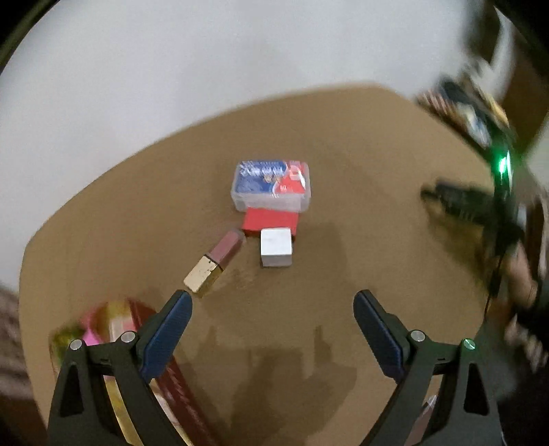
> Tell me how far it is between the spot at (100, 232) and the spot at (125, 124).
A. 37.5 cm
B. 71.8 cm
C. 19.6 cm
C.
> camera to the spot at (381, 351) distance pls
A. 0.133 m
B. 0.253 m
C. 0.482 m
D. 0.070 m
D.
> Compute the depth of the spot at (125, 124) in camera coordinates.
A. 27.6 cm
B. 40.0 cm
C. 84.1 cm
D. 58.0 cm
A.
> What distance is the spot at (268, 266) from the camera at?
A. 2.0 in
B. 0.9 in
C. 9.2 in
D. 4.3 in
C.
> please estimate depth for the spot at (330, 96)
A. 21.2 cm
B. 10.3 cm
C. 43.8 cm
C.
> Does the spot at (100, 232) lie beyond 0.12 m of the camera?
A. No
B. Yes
B.
